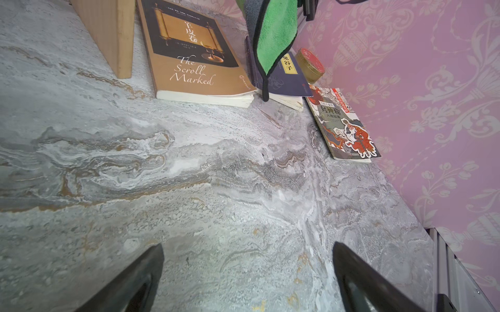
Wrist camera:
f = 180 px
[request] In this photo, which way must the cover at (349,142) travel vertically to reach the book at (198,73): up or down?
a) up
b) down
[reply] a)
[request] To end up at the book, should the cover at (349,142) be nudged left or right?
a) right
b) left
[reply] b)
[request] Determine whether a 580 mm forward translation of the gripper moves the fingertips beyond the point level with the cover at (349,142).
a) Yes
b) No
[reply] a)
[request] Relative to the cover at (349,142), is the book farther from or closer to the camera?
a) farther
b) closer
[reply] b)
